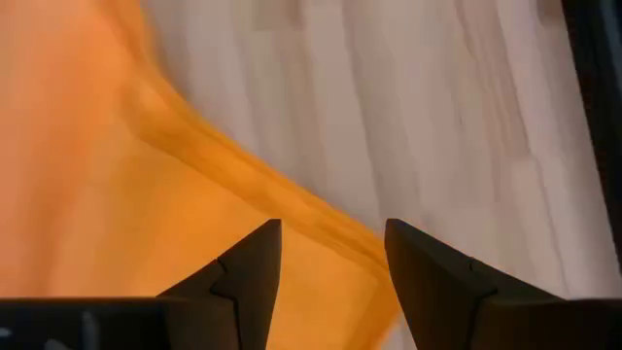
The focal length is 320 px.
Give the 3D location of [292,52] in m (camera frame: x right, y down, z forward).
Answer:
(-0.010, -0.066, 0.168)

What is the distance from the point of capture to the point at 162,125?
15.7cm

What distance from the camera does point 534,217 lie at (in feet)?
0.564

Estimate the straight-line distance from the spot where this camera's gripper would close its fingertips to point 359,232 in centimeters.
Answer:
5.6

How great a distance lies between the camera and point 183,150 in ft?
0.515

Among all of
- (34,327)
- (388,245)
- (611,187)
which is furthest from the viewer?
(611,187)

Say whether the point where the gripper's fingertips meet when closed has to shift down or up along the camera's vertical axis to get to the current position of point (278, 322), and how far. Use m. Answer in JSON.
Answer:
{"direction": "down", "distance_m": 0.053}

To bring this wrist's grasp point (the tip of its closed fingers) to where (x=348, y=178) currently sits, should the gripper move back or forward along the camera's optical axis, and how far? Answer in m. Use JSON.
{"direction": "forward", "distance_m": 0.055}

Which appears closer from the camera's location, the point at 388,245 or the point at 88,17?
the point at 388,245

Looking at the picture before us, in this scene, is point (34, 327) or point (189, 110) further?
point (189, 110)

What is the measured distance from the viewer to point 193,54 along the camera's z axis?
6.41 inches

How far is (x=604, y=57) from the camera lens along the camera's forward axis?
6.76 inches

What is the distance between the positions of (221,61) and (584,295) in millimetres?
232

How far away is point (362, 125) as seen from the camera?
168 millimetres

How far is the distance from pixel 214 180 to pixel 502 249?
0.513 feet

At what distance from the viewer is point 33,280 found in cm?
14.6

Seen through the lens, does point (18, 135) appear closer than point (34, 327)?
No

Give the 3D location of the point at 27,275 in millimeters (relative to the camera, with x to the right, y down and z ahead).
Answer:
(-132, 46, 146)

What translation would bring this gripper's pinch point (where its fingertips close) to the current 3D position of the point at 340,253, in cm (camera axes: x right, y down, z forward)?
(0.5, 2.0, 5.1)

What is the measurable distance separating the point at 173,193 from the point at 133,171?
0.075 ft

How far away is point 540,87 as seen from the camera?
0.179m

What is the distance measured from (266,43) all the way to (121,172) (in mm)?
99

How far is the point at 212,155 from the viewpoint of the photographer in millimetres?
158

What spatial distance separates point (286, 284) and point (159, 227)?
68 millimetres

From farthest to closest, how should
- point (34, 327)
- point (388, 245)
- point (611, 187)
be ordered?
point (611, 187)
point (388, 245)
point (34, 327)

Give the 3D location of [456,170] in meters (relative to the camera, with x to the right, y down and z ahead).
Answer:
(0.079, -0.003, 0.170)
